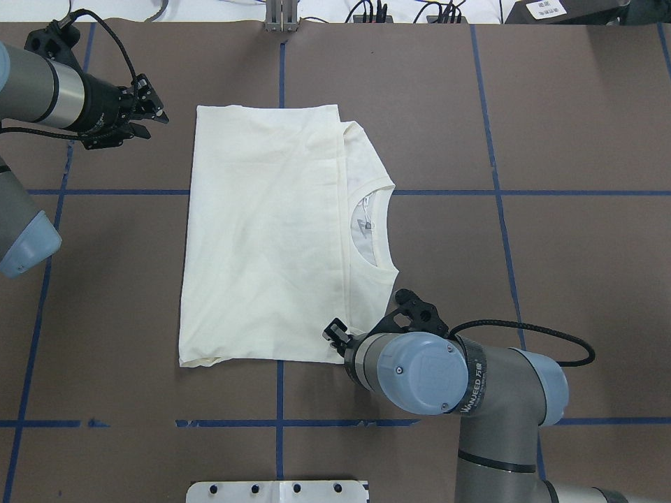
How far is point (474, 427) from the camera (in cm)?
49.5
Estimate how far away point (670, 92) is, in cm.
98.8
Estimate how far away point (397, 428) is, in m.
0.757
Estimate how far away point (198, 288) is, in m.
0.811
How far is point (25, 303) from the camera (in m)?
0.821
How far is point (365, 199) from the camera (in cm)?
89.1
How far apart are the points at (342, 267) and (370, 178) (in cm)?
18.4
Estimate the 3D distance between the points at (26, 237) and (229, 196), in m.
0.397
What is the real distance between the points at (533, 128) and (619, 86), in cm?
21.6
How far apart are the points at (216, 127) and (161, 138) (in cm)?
10.8
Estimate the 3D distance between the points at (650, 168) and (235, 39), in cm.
85.4
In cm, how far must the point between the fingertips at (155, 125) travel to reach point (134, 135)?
4.3
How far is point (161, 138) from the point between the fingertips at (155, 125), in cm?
17.9
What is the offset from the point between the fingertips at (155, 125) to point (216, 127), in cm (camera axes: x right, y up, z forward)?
6.9, 3.9, 16.5
